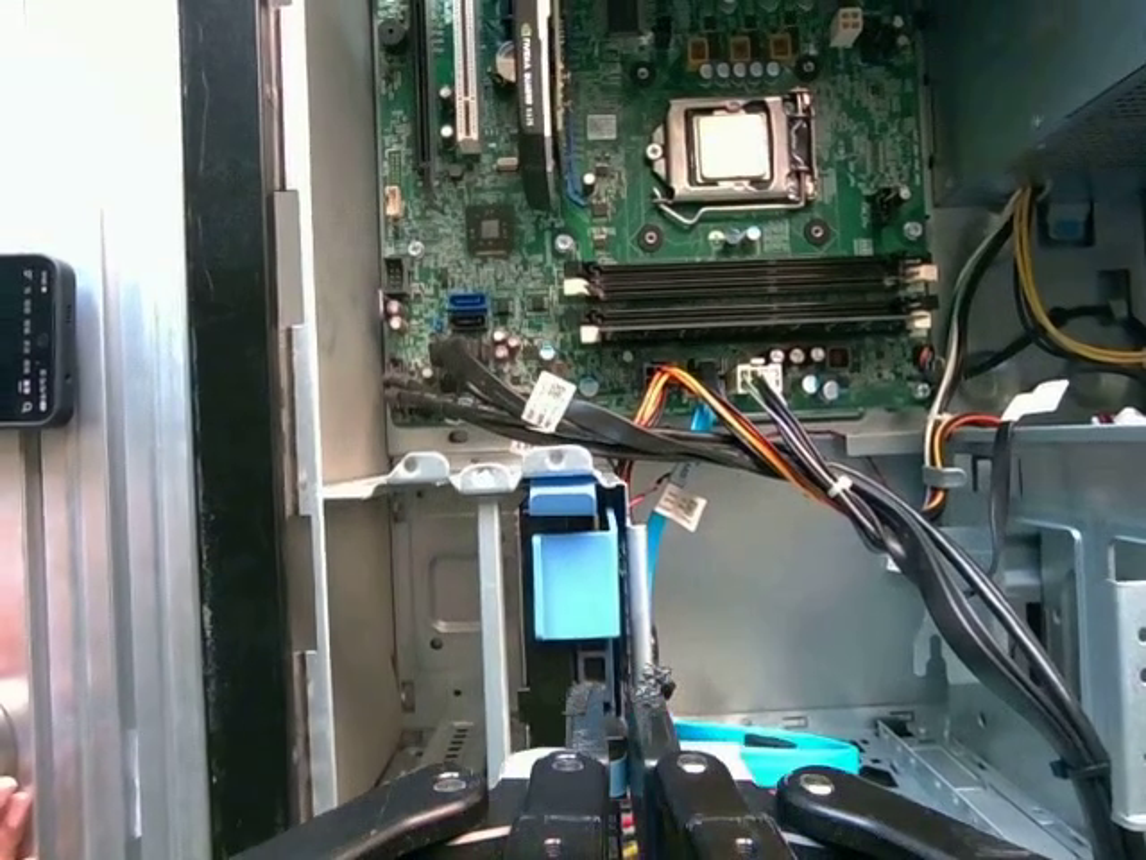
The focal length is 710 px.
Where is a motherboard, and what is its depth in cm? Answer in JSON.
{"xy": [631, 187], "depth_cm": 31.7}
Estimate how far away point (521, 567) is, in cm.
17.7
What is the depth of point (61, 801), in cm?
33.2
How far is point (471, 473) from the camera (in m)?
0.17
